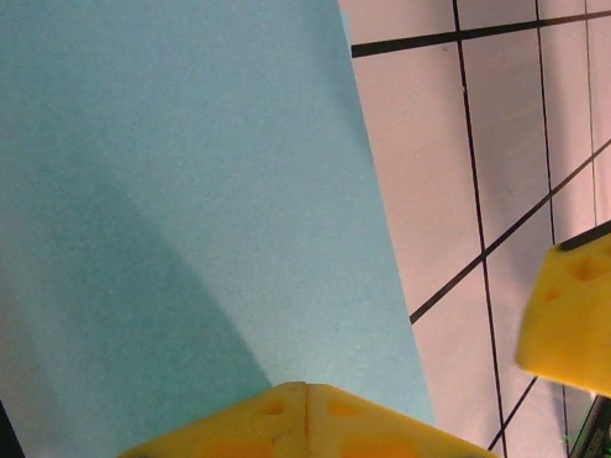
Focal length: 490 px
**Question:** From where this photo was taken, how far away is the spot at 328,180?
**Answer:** Approximately 5.9 in.

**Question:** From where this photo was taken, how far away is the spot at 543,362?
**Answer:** Approximately 5.1 in.

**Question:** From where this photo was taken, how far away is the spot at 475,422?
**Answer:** Approximately 9.3 in.

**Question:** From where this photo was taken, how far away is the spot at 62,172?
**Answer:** Approximately 3.7 in.

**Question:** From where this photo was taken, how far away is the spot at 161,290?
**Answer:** Approximately 4.3 in.

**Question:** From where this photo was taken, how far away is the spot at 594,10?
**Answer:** Approximately 14.1 in.

